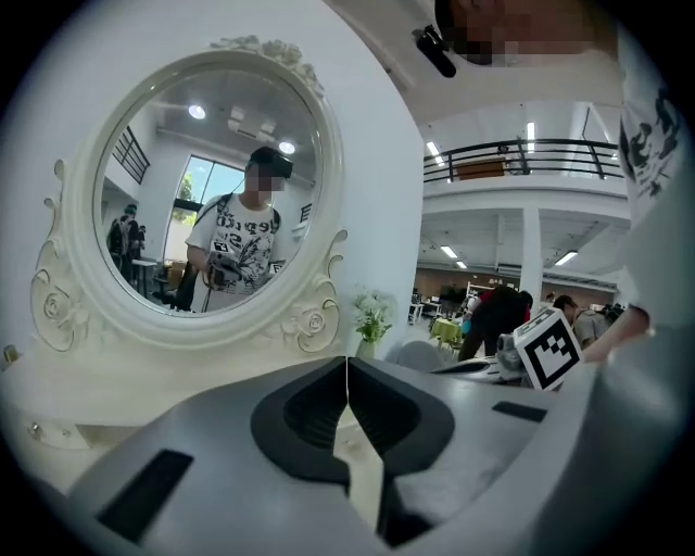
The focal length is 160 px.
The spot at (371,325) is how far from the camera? About 16.3 in.
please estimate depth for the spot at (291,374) About 3.2 in.
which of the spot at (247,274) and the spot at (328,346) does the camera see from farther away The spot at (328,346).
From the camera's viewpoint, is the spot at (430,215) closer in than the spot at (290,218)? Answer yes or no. No.
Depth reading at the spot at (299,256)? About 12.8 in.
